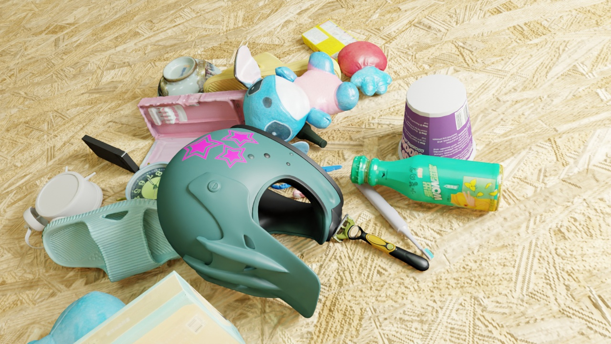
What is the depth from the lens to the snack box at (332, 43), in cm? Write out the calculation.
Opposite edges: (301, 34), (337, 61)
Real size across the line of sight ≈ 9.5 cm
Size in the image = √((337 − 301)² + (61 − 34)²) = 45 px
Focal length ≈ 440 px
Distance from the camera = focal length × real size / size in the image = 440 × 9.5 / 45 = 92.9 cm
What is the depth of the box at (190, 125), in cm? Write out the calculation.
Opposite edges: (137, 107), (243, 98)
Real size across the line of sight ≈ 19.8 cm
Size in the image = √((243 − 137)² + (107 − 98)²) = 106 px
Distance from the camera = focal length × real size / size in the image = 440 × 19.8 / 106 = 82.2 cm
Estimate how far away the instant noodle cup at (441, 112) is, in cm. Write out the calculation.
Opposite edges: (437, 74), (437, 156)
Real size across the line of sight ≈ 12.6 cm
Size in the image = 156 − 74 = 82 px
Distance from the camera = focal length × real size / size in the image = 440 × 12.6 / 82 = 67.6 cm
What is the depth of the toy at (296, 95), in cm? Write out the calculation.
Opposite edges: (244, 96), (359, 95)
Real size across the line of sight ≈ 19.7 cm
Size in the image = √((359 − 244)² + (96 − 95)²) = 115 px
Distance from the camera = focal length × real size / size in the image = 440 × 19.7 / 115 = 75.4 cm
